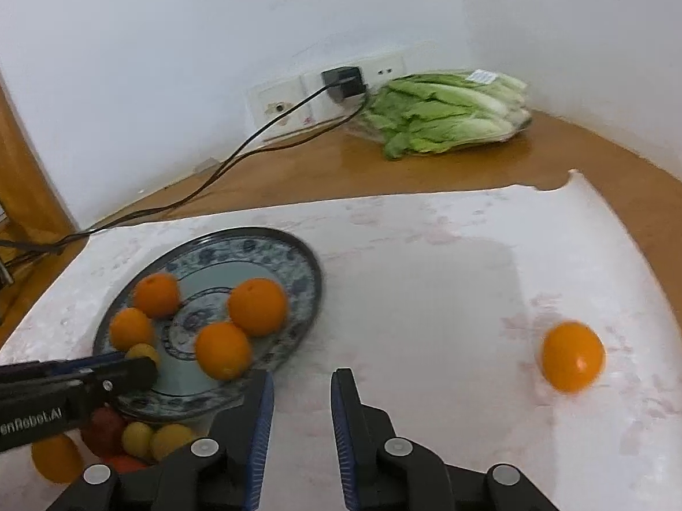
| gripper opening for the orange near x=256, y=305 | 34 mm |
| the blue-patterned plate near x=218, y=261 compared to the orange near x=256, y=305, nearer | the orange |
